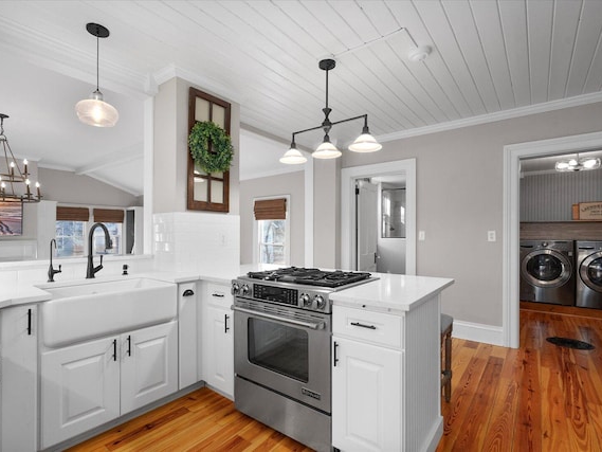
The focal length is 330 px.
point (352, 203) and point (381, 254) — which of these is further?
point (381, 254)

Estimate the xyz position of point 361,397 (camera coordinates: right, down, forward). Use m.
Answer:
(0.28, 0.81, 1.58)

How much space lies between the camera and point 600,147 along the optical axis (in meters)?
3.08

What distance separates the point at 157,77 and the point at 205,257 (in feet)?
4.88

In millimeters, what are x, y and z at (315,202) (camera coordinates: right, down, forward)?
(205, -328, 4688)

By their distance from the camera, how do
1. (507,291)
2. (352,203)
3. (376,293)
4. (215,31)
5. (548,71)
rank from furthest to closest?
(352,203) > (507,291) > (548,71) > (215,31) > (376,293)

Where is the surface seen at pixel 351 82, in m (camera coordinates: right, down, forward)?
(0.42, -1.20, 2.77)

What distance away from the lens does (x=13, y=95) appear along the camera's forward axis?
2.76 m

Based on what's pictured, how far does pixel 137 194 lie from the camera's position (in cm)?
346

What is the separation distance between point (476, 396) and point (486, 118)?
2.68m

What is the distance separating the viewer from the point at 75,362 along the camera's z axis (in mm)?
1695

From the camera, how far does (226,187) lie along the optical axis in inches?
115

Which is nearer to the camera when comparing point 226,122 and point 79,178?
point 226,122

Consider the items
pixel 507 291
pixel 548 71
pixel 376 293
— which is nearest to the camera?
pixel 376 293

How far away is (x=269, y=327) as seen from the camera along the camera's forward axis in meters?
1.94

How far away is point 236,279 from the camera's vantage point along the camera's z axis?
2.06m

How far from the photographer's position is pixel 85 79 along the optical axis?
230 cm

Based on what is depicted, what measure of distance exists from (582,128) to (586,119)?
0.09 meters

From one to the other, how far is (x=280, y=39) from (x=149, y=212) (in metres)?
1.70

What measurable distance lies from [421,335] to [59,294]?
2.10 metres

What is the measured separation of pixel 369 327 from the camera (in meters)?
1.55

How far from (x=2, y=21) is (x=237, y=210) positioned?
6.37ft

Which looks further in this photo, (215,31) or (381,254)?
(381,254)
